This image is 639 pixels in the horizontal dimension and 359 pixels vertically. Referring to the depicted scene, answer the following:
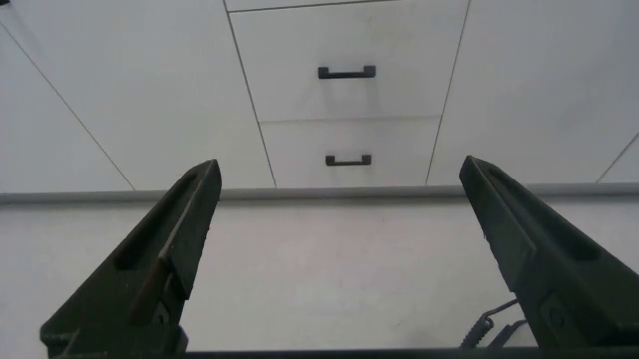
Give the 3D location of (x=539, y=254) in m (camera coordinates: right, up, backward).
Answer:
(0.059, -0.019, -0.086)

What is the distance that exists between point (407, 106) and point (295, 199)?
1.419ft

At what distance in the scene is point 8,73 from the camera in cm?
60.9

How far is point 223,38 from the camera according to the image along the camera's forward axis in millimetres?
543

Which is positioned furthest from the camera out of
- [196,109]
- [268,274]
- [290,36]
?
[268,274]

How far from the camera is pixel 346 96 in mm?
618

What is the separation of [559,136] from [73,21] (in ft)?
3.10

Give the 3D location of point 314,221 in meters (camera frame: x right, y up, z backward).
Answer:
(-0.011, -0.098, -0.882)

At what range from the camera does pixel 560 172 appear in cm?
76.7

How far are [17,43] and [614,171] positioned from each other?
4.166 ft

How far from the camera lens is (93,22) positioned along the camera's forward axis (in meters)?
0.53

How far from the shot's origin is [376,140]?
0.70 meters

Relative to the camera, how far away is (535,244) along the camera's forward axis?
0.09m

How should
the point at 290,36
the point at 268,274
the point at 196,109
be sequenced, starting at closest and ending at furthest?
1. the point at 290,36
2. the point at 196,109
3. the point at 268,274

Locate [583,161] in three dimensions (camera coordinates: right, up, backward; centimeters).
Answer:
(61.2, 5.7, -73.9)

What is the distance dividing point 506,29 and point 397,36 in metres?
0.17

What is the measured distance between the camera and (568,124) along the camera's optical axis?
65.8cm

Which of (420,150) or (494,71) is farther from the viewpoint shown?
(420,150)

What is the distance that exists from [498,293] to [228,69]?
740 mm

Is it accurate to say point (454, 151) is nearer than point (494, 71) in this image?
No

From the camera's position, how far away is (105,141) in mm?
730

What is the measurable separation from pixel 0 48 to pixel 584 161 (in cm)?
120.9

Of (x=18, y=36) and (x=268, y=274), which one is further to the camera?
(x=268, y=274)
